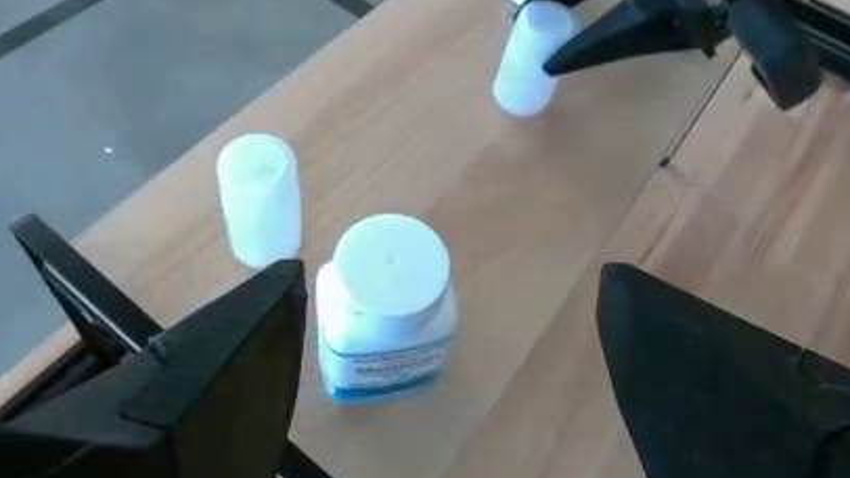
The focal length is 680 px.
Is the frosted white bottle at (388,317) on the gripper's line, within 36 millimetres? Write 1 for yes and 0 for no. 0
Is the white cap at (258,162) on the gripper's line, within 50 millimetres? Write 1 for yes and 0 for no. 0
What's the remaining forward stroke to the frosted white bottle at (388,317)? A rough figure will do. Say it as you would aloud. ninety-four millimetres
Range to the white cap at (258,162)? A rough figure will do. Say it as you would aloud. two hundred seventy-seven millimetres
